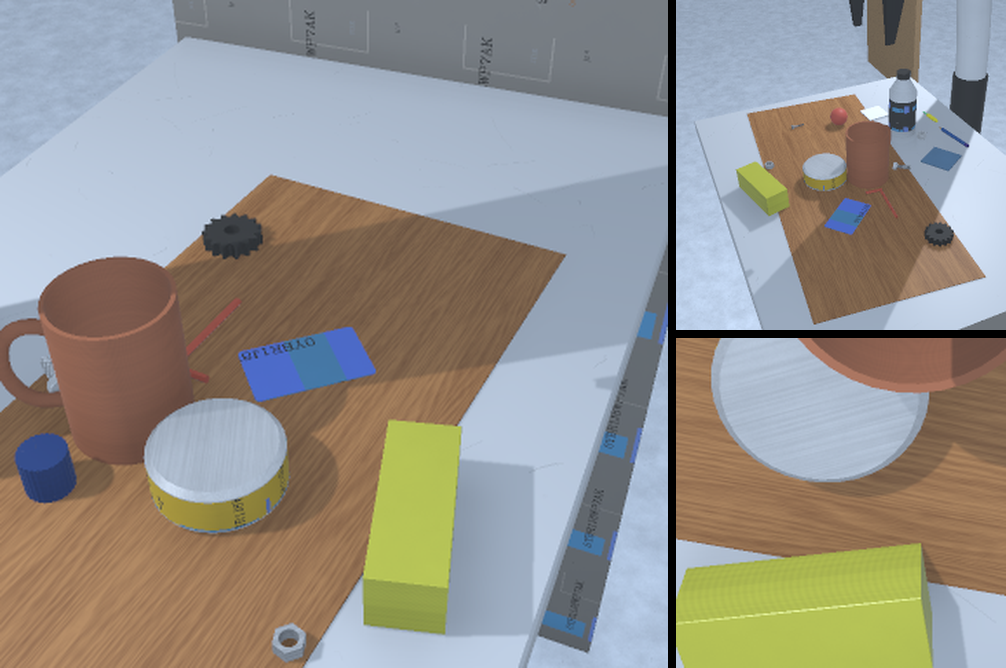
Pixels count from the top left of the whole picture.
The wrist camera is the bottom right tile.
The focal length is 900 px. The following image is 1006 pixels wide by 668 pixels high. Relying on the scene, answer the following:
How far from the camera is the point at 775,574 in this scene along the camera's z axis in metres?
0.430

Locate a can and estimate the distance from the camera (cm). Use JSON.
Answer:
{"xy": [803, 401], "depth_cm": 35.3}

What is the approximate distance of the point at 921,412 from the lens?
0.354m

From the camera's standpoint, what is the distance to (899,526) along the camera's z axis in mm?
425

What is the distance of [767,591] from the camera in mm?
419

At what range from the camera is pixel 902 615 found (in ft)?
1.317

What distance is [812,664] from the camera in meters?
0.421

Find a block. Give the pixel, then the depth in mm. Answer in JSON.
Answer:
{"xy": [805, 619], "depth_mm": 406}
